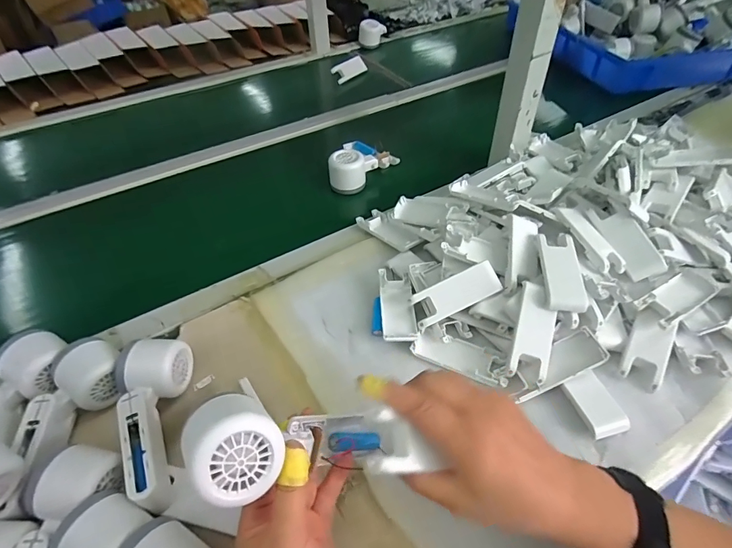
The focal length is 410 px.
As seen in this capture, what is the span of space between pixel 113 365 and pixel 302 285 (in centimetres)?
22.0

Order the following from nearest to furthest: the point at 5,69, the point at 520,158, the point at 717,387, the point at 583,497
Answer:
the point at 583,497, the point at 717,387, the point at 520,158, the point at 5,69

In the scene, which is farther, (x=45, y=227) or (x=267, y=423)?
(x=45, y=227)

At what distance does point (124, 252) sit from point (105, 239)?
0.040m

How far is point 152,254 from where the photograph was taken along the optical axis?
83.4 centimetres

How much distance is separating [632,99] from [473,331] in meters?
0.725

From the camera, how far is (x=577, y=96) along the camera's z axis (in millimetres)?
964

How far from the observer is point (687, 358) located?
0.423 m

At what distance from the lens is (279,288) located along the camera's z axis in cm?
52.3

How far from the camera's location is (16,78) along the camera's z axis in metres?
0.847

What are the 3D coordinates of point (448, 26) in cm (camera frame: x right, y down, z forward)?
(23.2, -70.1, 117.3)

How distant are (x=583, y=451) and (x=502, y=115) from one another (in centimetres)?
46.4

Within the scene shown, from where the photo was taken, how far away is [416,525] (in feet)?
1.138

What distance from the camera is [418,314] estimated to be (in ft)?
1.572

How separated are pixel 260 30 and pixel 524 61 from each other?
73.2 cm

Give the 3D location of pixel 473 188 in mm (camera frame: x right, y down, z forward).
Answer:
(149, -119, 577)

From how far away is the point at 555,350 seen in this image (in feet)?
1.400

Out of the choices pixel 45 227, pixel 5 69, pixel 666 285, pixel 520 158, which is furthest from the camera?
pixel 5 69

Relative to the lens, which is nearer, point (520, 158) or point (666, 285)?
point (666, 285)

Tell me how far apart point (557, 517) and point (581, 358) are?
0.207 metres

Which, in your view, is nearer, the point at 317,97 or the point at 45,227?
the point at 45,227

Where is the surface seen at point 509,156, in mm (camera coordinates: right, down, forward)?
(215, -175, 620)

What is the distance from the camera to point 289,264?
0.559m
